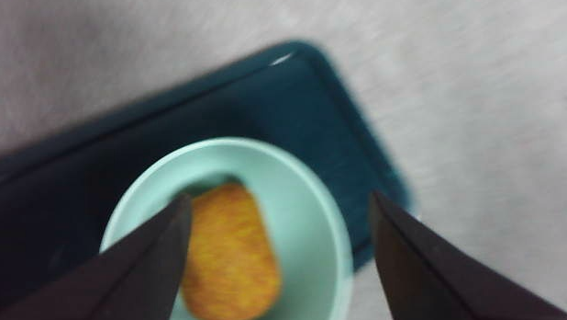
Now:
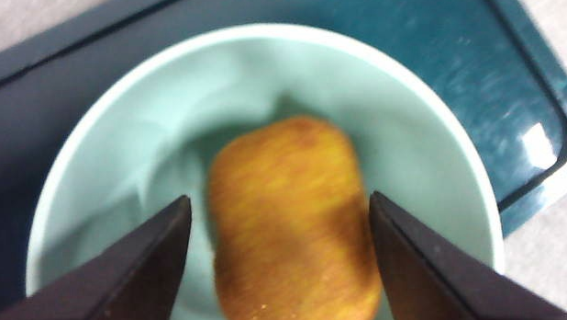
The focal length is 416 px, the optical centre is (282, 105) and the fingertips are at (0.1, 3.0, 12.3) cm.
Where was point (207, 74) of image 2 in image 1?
[188, 163]
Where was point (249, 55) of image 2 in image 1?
[212, 153]
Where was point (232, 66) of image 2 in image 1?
[202, 158]
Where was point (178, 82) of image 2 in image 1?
[173, 168]
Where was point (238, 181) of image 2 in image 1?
[197, 222]
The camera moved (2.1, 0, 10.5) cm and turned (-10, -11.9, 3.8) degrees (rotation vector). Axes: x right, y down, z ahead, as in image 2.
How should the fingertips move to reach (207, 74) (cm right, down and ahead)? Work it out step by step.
Same point in image 1: (188, 163)
Lens distortion: small
Without the rotation = (188, 163) rotated by (10, 11.9, -3.8) degrees = (278, 92)
Shift in x = 278 - 207 = 71 px
Pixels from centre = 278 - 282 = -4 px
Depth = (focal length * move right - pixels from centre * move ahead) / shift = (416 * 2.1 - (-4) * 10.5) / 71 = (873.6 - (-42)) / 71 = 915.6 / 71 = 12.9 cm
Right of the camera = (x - centre x) * depth / focal length = (207 - 282) * 12.9 / 416 = -2.3 cm
Down from the camera = (y - centre y) * depth / focal length = (74 - 105) * 12.9 / 416 = -1.0 cm
From the fingertips = (right, down, depth) - fingertips = (-2.3, -1.0, 12.9) - (0.1, 3.0, 12.3) = (-2.4, -4.0, 0.6) cm
Would the fingertips close on that exact spot? no
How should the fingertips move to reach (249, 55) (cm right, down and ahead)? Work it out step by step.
Same point in image 1: (212, 153)
Lens distortion: small
Without the rotation = (212, 153) rotated by (10, 11.9, -3.8) degrees = (300, 81)
Shift in x = 300 - 249 = 51 px
Pixels from centre = 300 - 282 = 18 px
Depth = (focal length * move right - pixels from centre * move ahead) / shift = (416 * 2.1 - 18 * 10.5) / 51 = (873.6 - 189) / 51 = 684.6 / 51 = 13.4 cm
Right of the camera = (x - centre x) * depth / focal length = (249 - 282) * 13.4 / 416 = -1.1 cm
Down from the camera = (y - centre y) * depth / focal length = (55 - 105) * 13.4 / 416 = -1.6 cm
From the fingertips = (right, down, depth) - fingertips = (-1.1, -1.6, 13.4) - (0.1, 3.0, 12.3) = (-1.2, -4.6, 1.1) cm
Would the fingertips close on that exact spot? no
